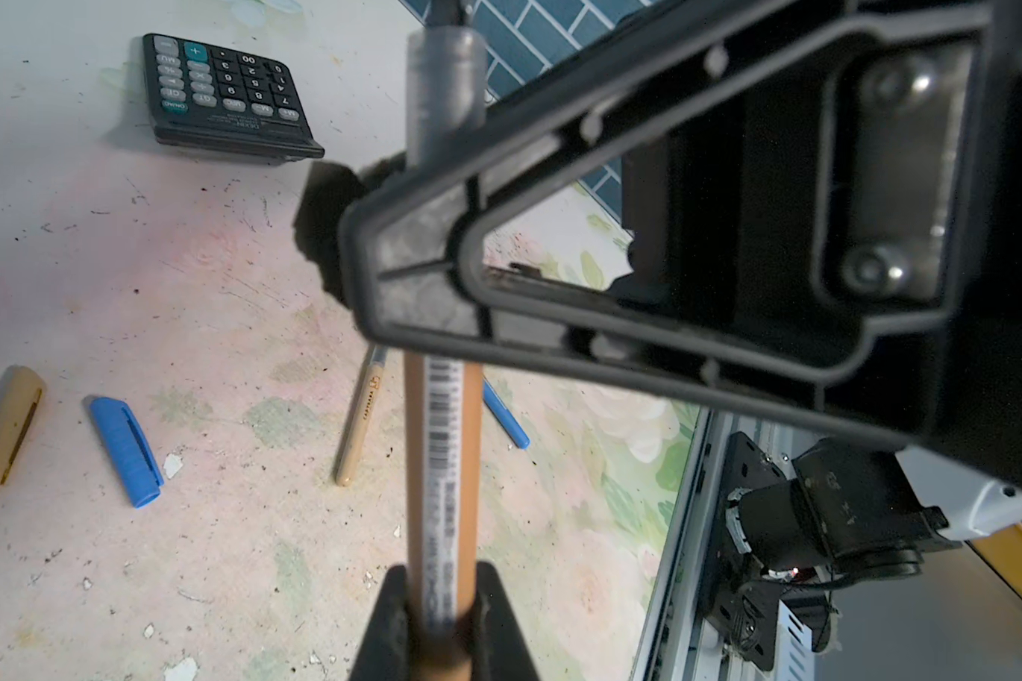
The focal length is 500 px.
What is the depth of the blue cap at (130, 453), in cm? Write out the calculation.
Real span ≈ 5.9 cm
Edge pixels: (103, 397), (153, 500)
Apparent span = √((153 - 103)² + (500 - 397)²) = 114 px
Depth = focal length · real span / apparent span = 500 · 5.9 / 114 = 25.9 cm
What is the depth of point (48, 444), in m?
0.259
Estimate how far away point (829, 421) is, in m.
0.070
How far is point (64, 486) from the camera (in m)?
0.254
